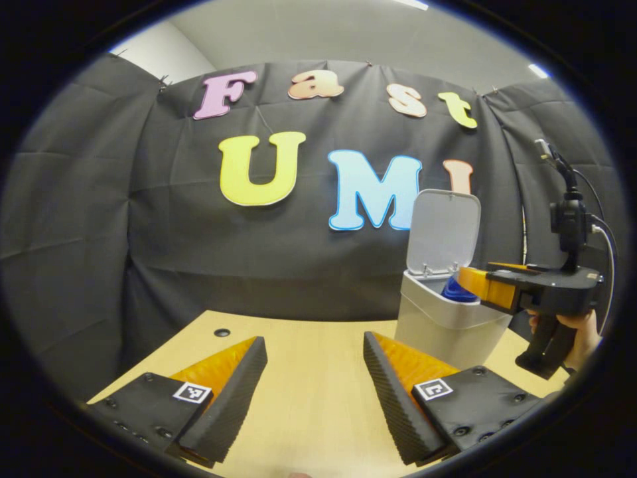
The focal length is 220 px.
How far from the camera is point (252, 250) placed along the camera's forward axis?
756 mm

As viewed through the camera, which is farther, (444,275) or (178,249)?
(178,249)

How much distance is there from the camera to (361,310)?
2.558 feet

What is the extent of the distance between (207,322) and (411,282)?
2.349 ft

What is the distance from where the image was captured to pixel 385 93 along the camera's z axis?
702 millimetres

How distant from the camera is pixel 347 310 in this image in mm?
779

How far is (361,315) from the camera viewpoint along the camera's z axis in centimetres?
78.1

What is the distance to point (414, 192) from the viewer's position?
0.741m

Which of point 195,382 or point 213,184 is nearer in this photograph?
point 195,382

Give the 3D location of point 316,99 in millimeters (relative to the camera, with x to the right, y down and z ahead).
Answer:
(1, -658, 707)

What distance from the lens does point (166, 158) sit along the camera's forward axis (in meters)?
0.710

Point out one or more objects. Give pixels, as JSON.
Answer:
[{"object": "wooden desktop", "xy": [314, 411]}]

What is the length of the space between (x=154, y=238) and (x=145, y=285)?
11.33 inches

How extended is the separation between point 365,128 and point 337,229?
1.560 ft

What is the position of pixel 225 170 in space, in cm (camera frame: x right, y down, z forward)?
(-35.2, -30.3, 72.2)

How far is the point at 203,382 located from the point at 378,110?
99.6 cm

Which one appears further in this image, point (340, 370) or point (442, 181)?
point (442, 181)

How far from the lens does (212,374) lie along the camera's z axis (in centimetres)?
8.0
